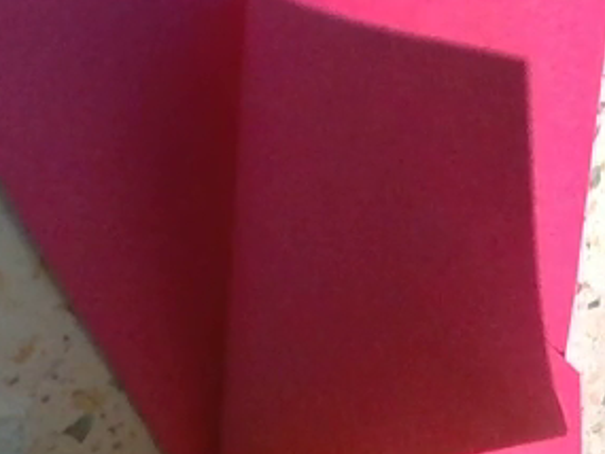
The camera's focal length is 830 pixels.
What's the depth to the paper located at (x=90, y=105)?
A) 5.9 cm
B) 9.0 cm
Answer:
A
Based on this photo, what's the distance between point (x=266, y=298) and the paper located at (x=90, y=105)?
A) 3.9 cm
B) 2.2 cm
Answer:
B
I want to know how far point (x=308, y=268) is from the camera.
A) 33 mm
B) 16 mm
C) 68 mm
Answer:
C
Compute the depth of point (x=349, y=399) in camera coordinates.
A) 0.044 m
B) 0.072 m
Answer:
B
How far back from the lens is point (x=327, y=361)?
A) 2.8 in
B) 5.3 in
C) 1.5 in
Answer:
A
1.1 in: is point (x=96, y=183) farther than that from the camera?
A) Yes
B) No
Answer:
A
